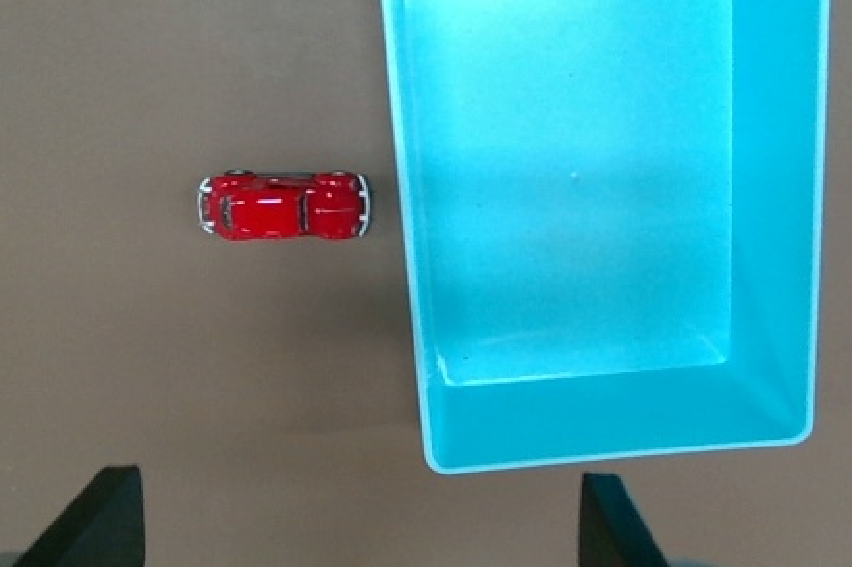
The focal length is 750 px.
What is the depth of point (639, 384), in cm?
54.0
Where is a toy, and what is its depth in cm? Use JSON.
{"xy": [243, 205], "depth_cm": 48.7}
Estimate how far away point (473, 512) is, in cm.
58.2
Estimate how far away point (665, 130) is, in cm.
51.7
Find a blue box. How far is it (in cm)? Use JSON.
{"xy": [608, 76], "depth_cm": 50.9}
